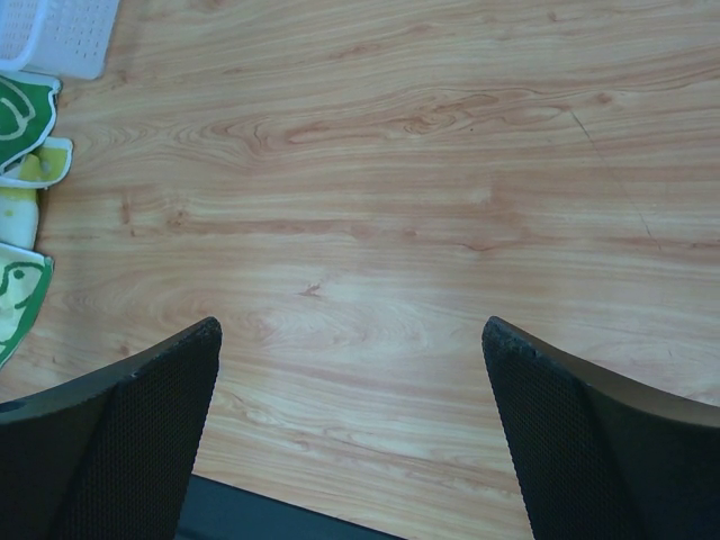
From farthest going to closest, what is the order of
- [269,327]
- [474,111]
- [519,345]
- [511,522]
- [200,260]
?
[200,260] → [269,327] → [474,111] → [511,522] → [519,345]

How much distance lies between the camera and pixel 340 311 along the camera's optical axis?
40.8 centimetres

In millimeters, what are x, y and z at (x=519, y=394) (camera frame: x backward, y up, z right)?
(-117, -34, 44)

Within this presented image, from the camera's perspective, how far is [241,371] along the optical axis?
0.45 m

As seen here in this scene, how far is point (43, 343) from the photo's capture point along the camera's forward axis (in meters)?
0.58

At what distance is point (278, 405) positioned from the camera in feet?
1.40

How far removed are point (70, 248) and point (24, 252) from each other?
0.07 meters

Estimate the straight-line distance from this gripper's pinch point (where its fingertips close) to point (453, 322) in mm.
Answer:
233

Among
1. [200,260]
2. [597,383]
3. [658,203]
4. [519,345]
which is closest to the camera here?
[597,383]

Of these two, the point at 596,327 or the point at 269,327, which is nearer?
the point at 596,327

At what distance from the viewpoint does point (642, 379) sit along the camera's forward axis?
0.31 metres

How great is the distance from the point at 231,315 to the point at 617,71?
40.8 cm

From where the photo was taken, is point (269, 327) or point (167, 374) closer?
point (167, 374)

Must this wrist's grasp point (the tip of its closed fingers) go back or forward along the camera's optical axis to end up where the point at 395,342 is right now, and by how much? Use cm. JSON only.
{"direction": "forward", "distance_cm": 23.5}

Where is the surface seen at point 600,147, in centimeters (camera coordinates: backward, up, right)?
(-33.1, 9.2, 18.8)

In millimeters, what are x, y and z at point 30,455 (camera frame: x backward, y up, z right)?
(-62, -27, -47)

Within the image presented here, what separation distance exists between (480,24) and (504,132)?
10.2 cm

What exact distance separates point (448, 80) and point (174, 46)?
13.81 inches

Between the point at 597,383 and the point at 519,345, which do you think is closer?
the point at 597,383

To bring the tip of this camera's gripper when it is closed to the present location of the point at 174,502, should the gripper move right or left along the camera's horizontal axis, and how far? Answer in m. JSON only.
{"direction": "left", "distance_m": 0.045}

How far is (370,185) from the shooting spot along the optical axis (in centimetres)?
40.6

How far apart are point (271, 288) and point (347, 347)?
0.10 m

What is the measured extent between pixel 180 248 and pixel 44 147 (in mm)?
300

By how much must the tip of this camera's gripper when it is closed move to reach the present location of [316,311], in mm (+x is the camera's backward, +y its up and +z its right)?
(-269, -21, -36)

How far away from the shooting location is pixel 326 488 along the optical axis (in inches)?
15.68

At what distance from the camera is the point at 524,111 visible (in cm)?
35.6

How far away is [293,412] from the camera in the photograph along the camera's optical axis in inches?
16.51
